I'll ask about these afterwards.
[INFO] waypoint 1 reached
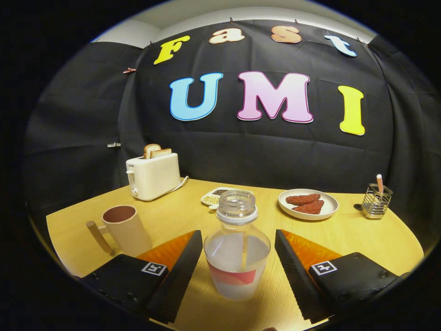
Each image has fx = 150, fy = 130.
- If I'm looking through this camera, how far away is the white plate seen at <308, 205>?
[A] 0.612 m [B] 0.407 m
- [B] 0.407 m
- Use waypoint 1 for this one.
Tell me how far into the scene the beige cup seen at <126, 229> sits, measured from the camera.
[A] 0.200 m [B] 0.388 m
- [A] 0.200 m
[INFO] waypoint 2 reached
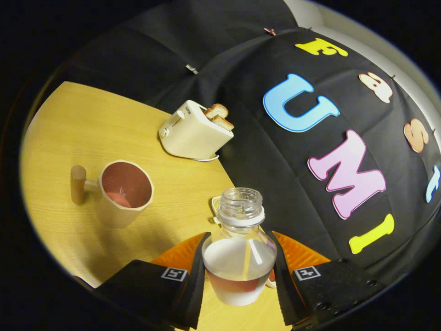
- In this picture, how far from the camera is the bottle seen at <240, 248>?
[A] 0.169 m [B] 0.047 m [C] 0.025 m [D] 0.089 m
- [D] 0.089 m
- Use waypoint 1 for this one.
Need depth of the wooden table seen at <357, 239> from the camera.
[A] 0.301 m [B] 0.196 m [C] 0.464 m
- [B] 0.196 m
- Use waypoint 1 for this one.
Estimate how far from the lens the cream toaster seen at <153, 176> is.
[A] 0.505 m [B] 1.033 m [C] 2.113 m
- [A] 0.505 m
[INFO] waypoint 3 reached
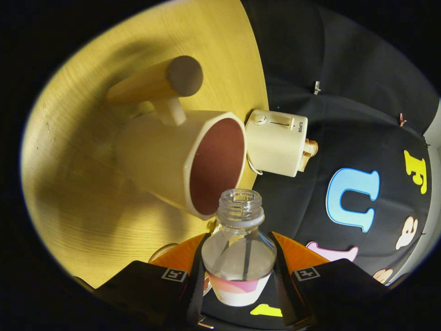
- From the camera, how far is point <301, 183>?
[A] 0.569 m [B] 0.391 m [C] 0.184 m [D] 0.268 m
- [A] 0.569 m
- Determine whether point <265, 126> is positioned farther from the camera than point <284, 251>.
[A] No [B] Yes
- [B] Yes
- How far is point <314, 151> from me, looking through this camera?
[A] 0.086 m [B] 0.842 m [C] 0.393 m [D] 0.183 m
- [C] 0.393 m
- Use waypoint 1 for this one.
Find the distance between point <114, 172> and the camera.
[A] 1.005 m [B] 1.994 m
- [A] 1.005 m
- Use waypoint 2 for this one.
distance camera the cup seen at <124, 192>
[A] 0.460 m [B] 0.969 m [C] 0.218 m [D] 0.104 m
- [C] 0.218 m
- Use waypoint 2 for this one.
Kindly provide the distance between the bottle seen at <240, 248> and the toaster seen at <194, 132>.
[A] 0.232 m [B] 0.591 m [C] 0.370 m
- [C] 0.370 m
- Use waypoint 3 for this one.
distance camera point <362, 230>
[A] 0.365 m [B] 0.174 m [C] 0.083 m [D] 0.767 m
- [A] 0.365 m
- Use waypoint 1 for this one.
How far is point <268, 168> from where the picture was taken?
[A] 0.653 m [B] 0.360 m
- [A] 0.653 m
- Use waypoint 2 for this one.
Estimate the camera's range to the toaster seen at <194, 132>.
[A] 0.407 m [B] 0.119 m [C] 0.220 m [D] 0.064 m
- [A] 0.407 m
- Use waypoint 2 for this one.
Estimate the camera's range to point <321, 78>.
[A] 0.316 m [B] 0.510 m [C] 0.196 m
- [B] 0.510 m
